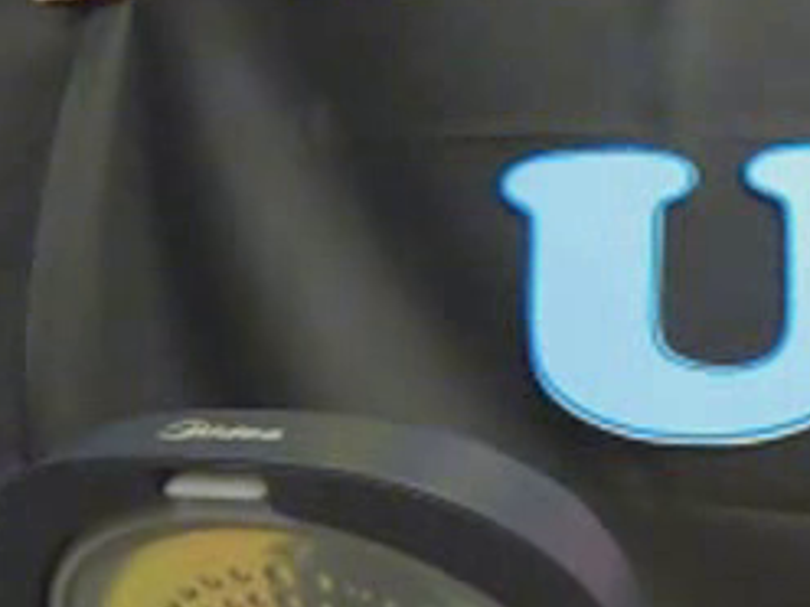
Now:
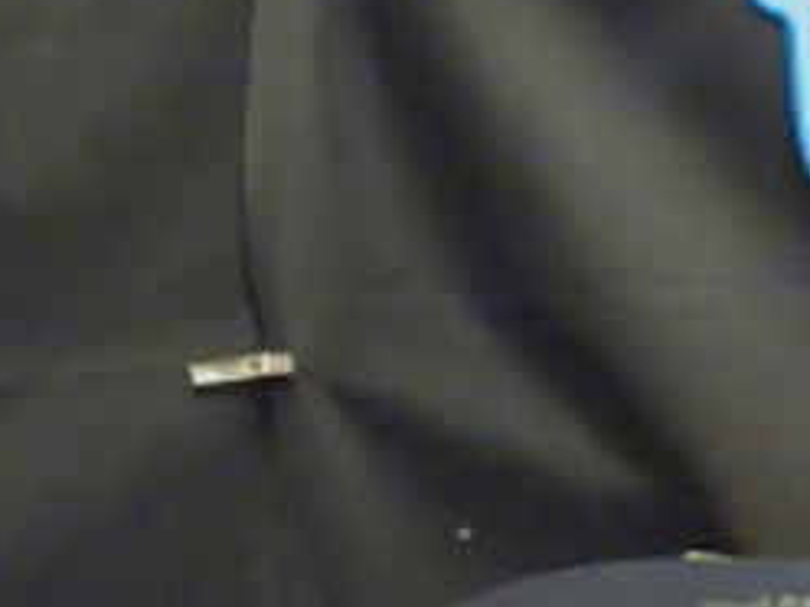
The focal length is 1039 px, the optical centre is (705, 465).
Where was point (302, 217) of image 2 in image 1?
[75, 378]
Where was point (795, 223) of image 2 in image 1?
[523, 423]
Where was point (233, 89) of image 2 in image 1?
[25, 237]
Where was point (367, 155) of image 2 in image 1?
[140, 314]
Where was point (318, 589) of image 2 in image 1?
out of view
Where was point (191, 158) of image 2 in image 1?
out of view
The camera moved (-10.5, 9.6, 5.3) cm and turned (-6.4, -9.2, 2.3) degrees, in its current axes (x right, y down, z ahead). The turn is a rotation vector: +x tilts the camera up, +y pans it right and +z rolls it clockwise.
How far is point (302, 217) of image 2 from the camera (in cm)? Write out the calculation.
Same point in image 1: (75, 378)
Lens distortion: too large to triangulate
Depth ≈ 108.7 cm
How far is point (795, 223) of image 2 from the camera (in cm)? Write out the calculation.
Same point in image 1: (523, 423)
Lens distortion: too large to triangulate
Depth ≈ 90.2 cm
